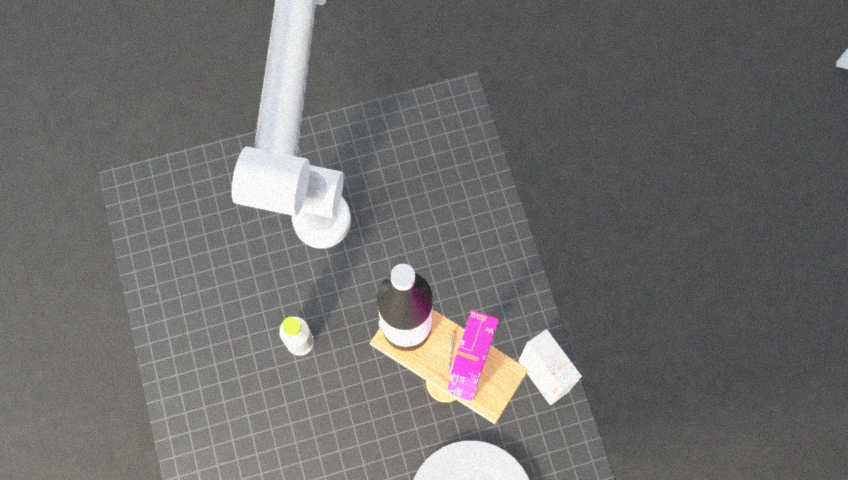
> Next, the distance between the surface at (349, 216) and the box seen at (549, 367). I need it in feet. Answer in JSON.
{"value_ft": 1.5}
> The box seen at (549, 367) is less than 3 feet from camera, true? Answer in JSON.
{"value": false}
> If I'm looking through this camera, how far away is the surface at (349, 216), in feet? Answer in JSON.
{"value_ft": 6.1}
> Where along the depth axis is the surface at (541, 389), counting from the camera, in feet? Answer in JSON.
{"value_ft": 5.8}
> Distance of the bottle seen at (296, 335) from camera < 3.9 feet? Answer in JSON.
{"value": false}
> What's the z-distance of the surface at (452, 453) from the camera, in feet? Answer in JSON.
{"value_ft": 5.7}
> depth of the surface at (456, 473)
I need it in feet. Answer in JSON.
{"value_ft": 5.7}
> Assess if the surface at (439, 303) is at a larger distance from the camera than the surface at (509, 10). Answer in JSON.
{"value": false}
